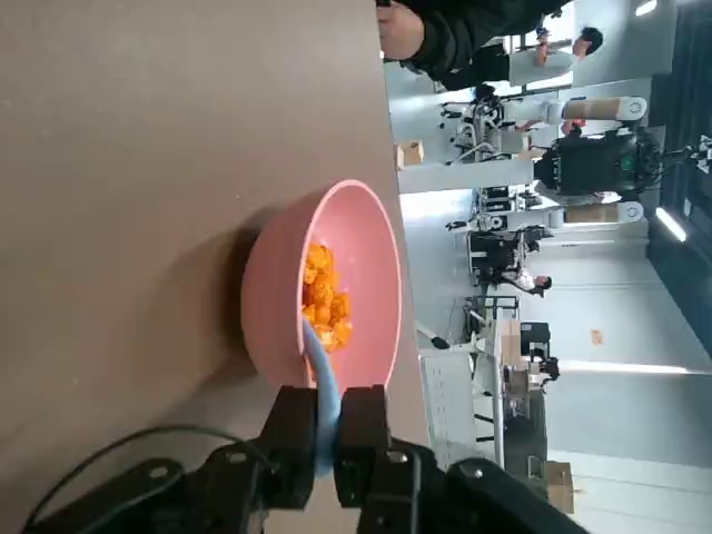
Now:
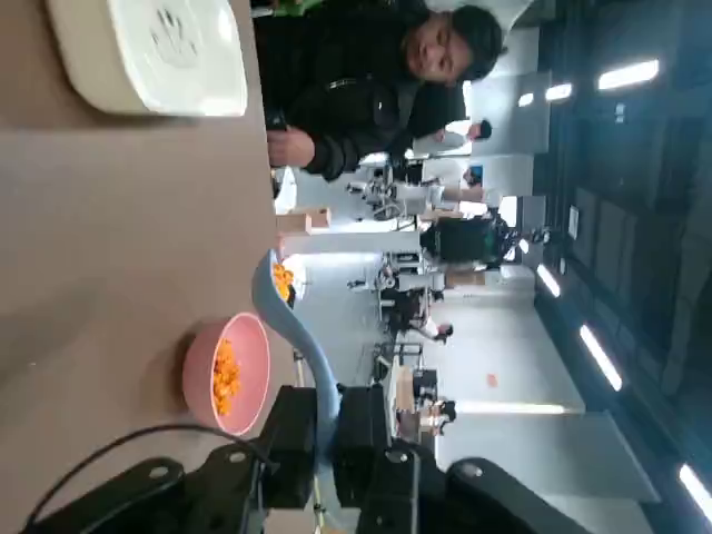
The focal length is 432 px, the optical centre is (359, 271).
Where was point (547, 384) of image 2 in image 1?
[664, 342]
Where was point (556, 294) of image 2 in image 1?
[681, 238]
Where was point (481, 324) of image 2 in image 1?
[583, 276]
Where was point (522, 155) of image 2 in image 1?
[637, 79]
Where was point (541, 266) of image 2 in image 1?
[659, 209]
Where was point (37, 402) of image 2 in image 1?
out of view
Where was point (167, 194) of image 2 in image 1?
out of view
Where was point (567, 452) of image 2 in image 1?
[692, 418]
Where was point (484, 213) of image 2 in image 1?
[619, 128]
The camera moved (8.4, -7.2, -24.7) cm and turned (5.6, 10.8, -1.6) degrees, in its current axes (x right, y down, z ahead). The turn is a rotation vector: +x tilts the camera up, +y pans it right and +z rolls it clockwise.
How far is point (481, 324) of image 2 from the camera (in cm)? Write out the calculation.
Same point in image 1: (583, 276)
Lens distortion: small
Without the rotation = (583, 276) rotated by (-5.6, -10.8, 1.6) degrees = (488, 321)
Parallax in x = 488 - 481 = 7 px, too small to triangulate
Depth ~ 821.9 cm
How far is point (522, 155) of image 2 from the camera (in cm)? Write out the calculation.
Same point in image 1: (637, 79)
Lens distortion: small
Without the rotation = (637, 79) rotated by (-5.6, -10.8, 1.6) degrees = (530, 148)
Parallax in x = 530 - 522 = 8 px, too small to triangulate
Depth ~ 795.4 cm
